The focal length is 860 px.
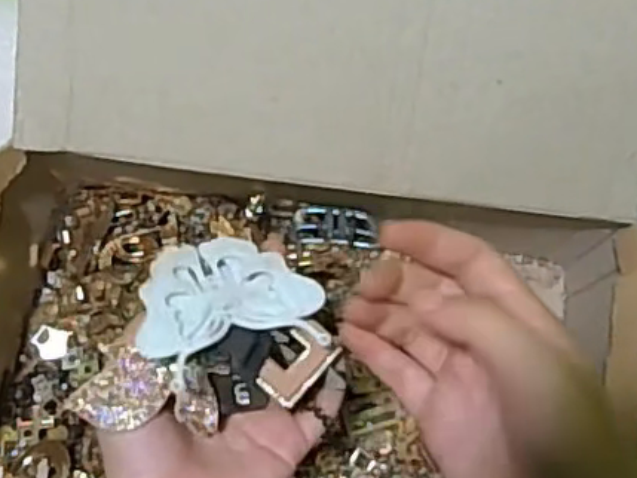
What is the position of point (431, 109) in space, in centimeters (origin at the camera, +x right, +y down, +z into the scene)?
(5.5, -6.4, 42.1)

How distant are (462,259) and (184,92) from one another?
177mm

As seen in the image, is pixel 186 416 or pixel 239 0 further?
pixel 239 0

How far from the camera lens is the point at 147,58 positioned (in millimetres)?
419

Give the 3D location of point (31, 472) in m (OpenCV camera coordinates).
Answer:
(-0.155, 0.125, 0.470)

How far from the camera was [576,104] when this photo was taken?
416mm

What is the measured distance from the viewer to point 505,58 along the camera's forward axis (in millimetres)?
410

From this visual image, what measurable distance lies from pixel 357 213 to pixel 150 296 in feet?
0.591

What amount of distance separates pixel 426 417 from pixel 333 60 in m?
0.178

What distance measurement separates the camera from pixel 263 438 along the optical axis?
38.5 centimetres

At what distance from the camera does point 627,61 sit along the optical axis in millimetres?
403

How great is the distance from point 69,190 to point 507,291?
12.05 inches

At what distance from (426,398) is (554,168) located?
15.2cm

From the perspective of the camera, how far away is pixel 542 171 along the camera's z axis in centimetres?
42.9

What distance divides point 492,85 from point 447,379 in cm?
15.3

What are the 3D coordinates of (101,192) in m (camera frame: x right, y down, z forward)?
(-0.132, -0.029, 0.520)

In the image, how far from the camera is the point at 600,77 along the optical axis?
0.409 m

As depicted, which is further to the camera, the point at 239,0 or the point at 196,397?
the point at 239,0

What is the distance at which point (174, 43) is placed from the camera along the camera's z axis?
0.417 m

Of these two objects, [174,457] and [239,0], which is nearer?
[174,457]

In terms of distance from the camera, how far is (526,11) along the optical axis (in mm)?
402
